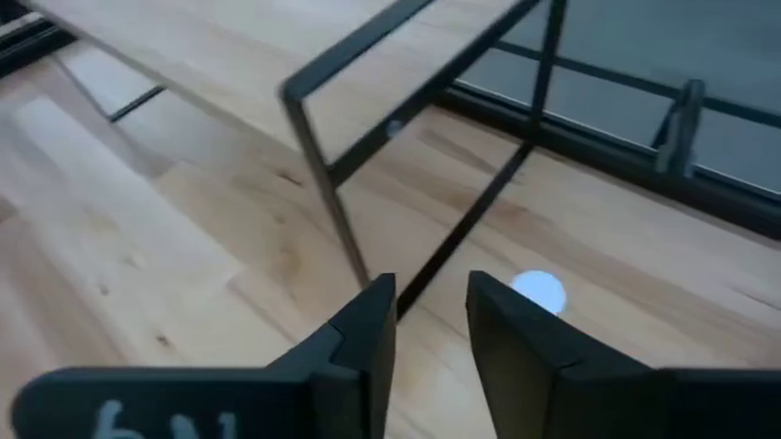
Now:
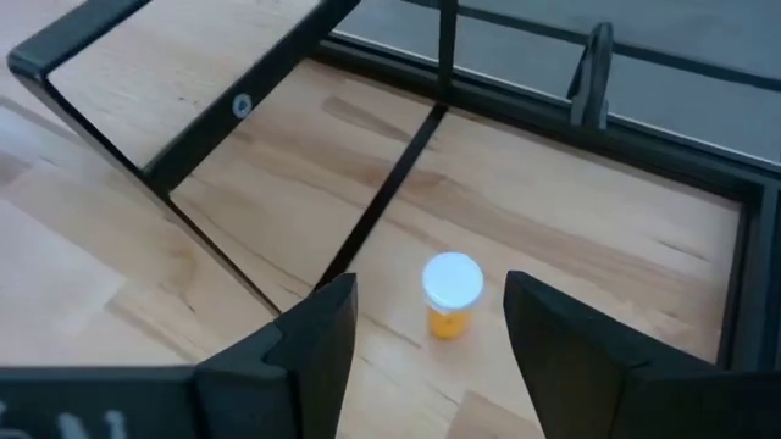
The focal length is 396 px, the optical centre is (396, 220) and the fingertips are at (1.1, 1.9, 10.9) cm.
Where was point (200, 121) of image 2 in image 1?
[366, 136]
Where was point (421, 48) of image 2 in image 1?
[514, 92]
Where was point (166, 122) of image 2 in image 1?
[342, 135]
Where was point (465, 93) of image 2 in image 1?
[553, 135]
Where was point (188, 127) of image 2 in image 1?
[359, 139]
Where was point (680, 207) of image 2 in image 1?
[765, 262]
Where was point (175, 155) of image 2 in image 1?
[347, 159]
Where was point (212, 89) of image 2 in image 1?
[375, 114]
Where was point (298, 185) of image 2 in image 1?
[393, 203]
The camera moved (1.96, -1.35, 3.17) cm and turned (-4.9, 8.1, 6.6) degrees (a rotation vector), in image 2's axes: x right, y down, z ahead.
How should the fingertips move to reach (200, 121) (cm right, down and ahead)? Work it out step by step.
Same point in image 1: (366, 136)
Lens distortion: small
With the camera's turn undone = (366, 136) rotated by (4.9, -8.1, -6.6) degrees = (295, 105)
Parallax in x = 295 - 200 = 95 px
Pixels from centre = 295 - 396 = -101 px
Depth = (focal length * move right - pixels from centre * move ahead) / parallax = (396 * 1.96 - (-101) * 3.17) / 95 = (776.16 - (-320.17)) / 95 = 1096.33 / 95 = 11.5 cm
Right of the camera = (x - centre x) * depth / focal length = (200 - 396) * 11.5 / 396 = -5.7 cm
Down from the camera = (y - centre y) * depth / focal length = (121 - 220) * 11.5 / 396 = -2.9 cm
Offset = (right, down, depth) - fingertips = (-5.7, -2.9, 11.5) - (1.1, 1.9, 10.9) = (-6.8, -4.8, 0.6) cm
Between the fingers? no
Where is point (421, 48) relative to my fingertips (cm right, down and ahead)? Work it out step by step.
Same point in image 1: (514, 92)
Lens distortion: small
With the camera's turn undone = (514, 92) rotated by (4.9, -8.1, -6.6) degrees = (441, 48)
Parallax in x = 441 - 421 = 20 px
Pixels from centre = 441 - 396 = 45 px
Depth = (focal length * move right - pixels from centre * move ahead) / parallax = (396 * 1.96 - 45 * 3.17) / 20 = (776.16 - 142.65) / 20 = 633.51 / 20 = 31.7 cm
Right of the camera: about 2.0 cm
Down from the camera: about -13.9 cm
Offset = (right, down, depth) - fingertips = (2.0, -13.9, 31.7) - (1.1, 1.9, 10.9) = (0.9, -15.8, 20.8) cm
Between the fingers? no
